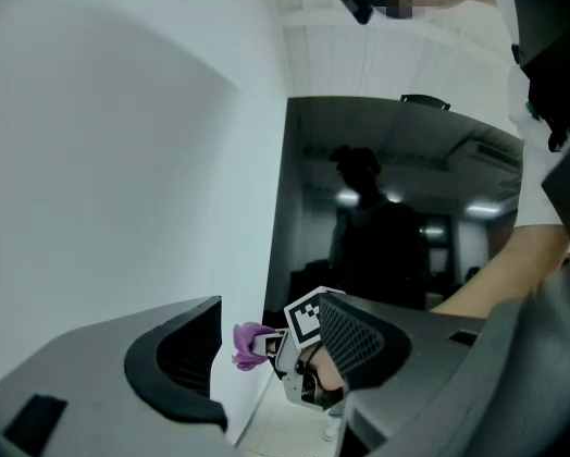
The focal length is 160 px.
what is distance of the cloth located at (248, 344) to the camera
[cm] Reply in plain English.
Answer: The depth of the cloth located at (248, 344) is 24.6 cm.
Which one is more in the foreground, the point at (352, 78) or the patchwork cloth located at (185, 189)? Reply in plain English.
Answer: I can't find the patchwork cloth in this picture.
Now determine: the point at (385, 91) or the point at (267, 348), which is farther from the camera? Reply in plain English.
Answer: Given the point at (385, 91) and the point at (267, 348), the farther one from the lens is the point at (385, 91).
